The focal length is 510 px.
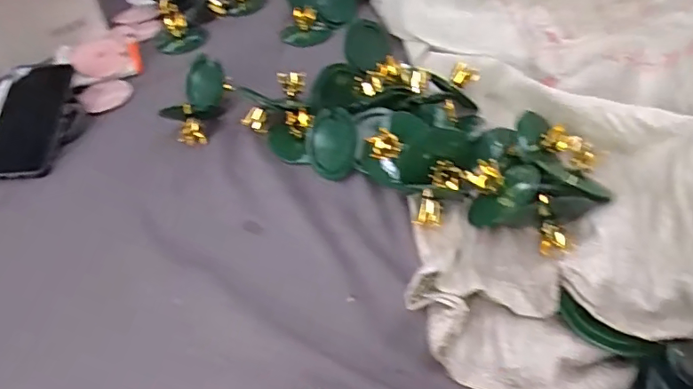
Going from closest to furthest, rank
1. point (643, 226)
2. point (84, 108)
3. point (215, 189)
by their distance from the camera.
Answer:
point (643, 226)
point (215, 189)
point (84, 108)

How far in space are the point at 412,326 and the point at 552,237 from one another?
147mm

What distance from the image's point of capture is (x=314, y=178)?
0.557 m

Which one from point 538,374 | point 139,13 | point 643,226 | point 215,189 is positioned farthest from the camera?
point 139,13

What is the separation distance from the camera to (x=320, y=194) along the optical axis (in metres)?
0.540

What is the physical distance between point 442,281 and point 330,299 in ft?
0.366

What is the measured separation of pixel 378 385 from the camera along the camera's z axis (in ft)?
1.314

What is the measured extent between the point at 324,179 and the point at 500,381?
27.2 cm

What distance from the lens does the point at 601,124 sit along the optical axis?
0.496 m

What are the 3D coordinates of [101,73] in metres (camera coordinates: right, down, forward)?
(-0.337, -0.167, 0.698)

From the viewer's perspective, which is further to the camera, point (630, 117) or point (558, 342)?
point (630, 117)

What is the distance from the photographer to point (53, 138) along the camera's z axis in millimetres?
619

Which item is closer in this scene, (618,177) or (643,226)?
(643,226)

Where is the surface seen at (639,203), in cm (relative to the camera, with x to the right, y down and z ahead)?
(26.3, 0.8, 45.4)

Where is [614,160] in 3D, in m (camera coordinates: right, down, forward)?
(0.262, -0.033, 0.495)

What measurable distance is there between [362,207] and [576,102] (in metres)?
0.238

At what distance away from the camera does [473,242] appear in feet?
1.535

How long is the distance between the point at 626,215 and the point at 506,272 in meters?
0.116

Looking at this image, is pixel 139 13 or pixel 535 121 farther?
pixel 139 13

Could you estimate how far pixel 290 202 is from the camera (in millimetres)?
534

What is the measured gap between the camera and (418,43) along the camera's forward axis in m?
0.678

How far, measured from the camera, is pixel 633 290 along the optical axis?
0.386 m

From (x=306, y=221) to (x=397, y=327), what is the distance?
0.149 metres
